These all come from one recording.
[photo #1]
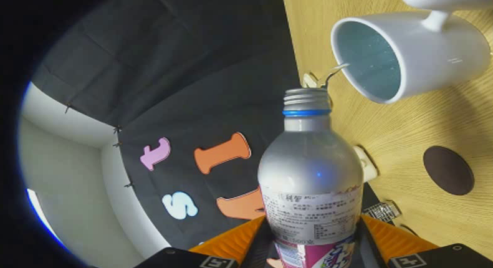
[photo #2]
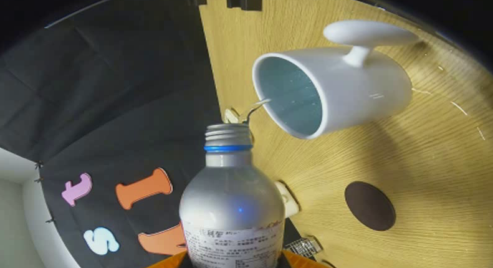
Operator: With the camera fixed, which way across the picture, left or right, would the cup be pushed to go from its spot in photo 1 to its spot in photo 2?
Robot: left
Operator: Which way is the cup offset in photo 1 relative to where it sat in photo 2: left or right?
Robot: right
